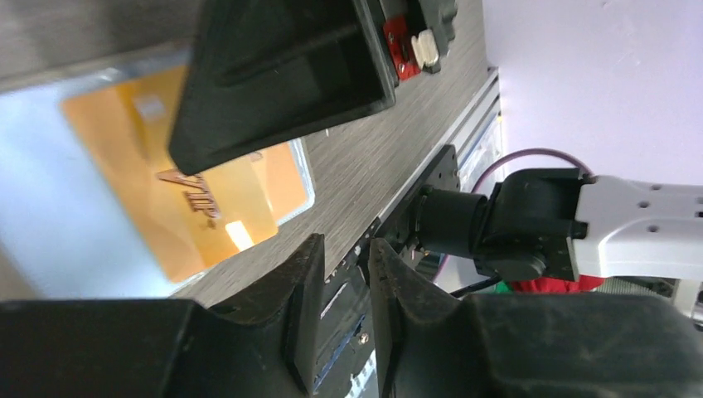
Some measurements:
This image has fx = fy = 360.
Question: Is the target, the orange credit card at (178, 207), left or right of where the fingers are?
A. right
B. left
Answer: B. left

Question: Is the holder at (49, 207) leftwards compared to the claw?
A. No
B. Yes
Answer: B. Yes

